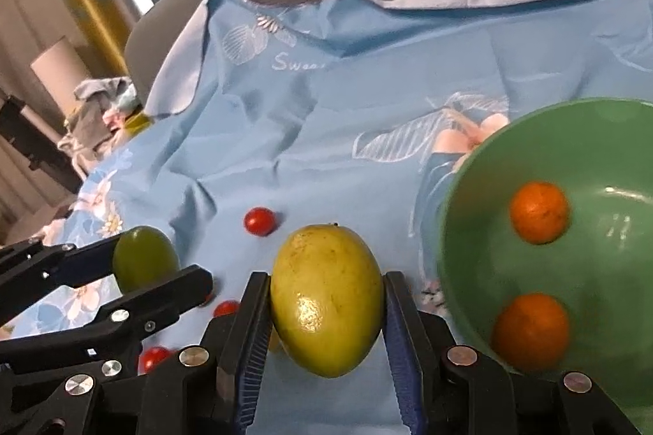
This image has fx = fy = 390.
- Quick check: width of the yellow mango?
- ~32 mm
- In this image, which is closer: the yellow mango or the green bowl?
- the yellow mango
